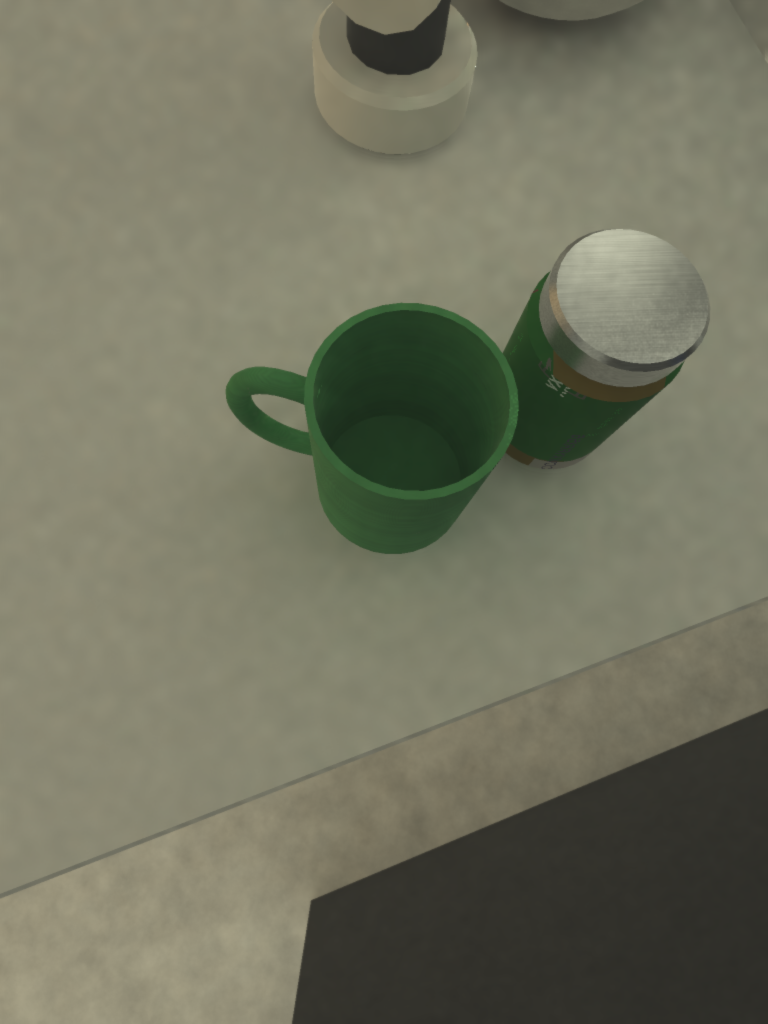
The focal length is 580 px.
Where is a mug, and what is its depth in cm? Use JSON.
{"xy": [393, 421], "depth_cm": 28.9}
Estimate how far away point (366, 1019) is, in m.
0.638
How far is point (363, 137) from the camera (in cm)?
32.6
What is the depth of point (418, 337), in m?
0.222
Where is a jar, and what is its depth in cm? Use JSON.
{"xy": [601, 342], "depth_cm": 19.7}
